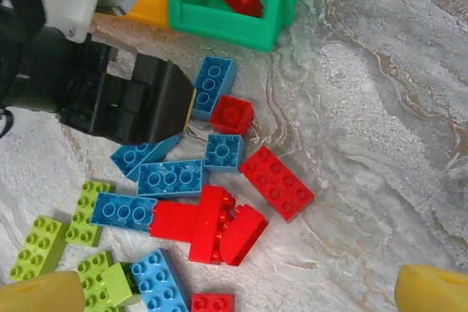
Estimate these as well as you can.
If the camera pans right, does the blue lego located at <129, 212> leave the frame earlier or later than whatever is at the centre right now?
Earlier.
Sweeping left in the camera image, does the gripper travel toward or away from the blue lego located at <129, 212>?
Toward.
Which way should I slide the picture under the crop box to centre the blue brick located at <163, 290>, left or right?
Right.
